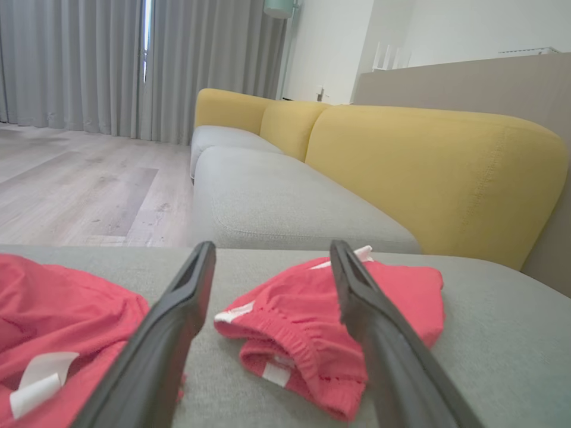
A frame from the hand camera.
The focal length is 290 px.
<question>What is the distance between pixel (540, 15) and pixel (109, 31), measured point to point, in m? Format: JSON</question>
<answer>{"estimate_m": 3.429}</answer>
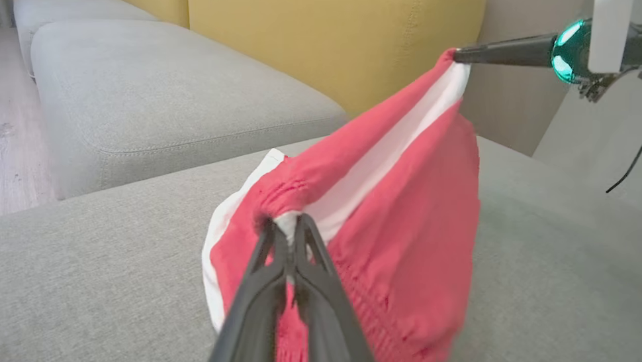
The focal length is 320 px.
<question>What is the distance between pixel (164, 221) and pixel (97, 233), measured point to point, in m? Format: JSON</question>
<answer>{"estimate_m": 0.053}</answer>
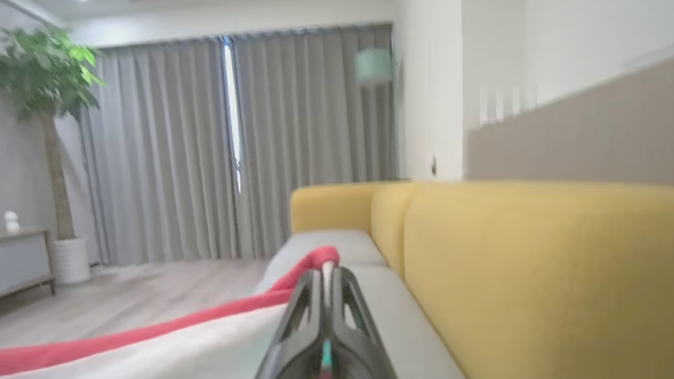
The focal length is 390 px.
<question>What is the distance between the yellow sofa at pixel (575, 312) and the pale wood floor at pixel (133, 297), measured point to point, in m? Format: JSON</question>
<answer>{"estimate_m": 2.667}</answer>
